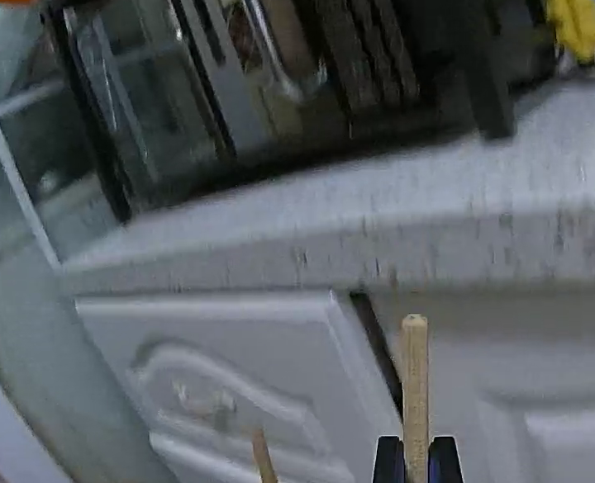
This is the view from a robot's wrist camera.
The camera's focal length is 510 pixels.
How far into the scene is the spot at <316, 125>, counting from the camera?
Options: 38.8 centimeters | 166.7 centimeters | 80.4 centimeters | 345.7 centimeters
38.8 centimeters
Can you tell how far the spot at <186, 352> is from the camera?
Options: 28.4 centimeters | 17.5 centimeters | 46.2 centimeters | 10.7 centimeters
46.2 centimeters
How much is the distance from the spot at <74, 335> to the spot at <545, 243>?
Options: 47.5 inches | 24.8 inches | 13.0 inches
24.8 inches
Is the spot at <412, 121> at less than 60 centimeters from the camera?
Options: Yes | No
Yes
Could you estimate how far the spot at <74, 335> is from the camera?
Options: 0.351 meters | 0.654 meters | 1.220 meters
0.654 meters
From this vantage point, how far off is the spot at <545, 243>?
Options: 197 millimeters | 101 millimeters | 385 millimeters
197 millimeters
